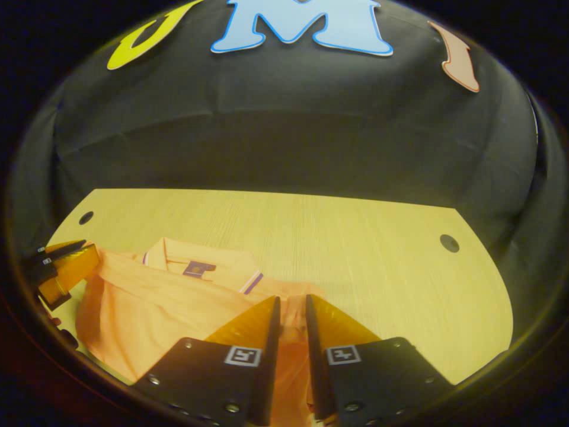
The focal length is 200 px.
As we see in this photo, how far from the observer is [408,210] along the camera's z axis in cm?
36.5

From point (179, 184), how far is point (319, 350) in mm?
464

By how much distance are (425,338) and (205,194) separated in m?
0.484

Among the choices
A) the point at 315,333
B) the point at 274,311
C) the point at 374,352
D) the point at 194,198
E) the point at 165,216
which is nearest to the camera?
the point at 374,352

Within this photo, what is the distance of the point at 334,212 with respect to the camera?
1.140 ft

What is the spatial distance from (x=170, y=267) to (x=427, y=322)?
36.4 cm

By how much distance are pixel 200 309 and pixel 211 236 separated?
5.55 inches

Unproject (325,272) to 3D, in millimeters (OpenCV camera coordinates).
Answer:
(55, 90, 240)

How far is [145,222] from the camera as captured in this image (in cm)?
30.0

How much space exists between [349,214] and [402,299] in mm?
198

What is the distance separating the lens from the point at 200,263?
0.230 m

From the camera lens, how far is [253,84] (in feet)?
0.897

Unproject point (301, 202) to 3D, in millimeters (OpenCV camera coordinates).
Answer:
(33, -24, 370)

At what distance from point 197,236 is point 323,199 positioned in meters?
0.252

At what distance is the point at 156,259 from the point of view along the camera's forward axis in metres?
0.220

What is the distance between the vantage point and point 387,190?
1.264 ft

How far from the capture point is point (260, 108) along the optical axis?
0.998 ft

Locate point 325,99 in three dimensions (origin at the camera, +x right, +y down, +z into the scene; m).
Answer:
(0.072, -0.239, 0.285)

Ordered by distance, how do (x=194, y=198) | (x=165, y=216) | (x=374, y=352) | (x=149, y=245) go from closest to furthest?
(x=374, y=352)
(x=149, y=245)
(x=165, y=216)
(x=194, y=198)

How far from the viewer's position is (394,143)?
32.0cm

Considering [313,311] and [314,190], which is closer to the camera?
[313,311]

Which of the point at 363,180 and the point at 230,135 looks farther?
the point at 363,180

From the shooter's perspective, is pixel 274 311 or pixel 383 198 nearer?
pixel 274 311
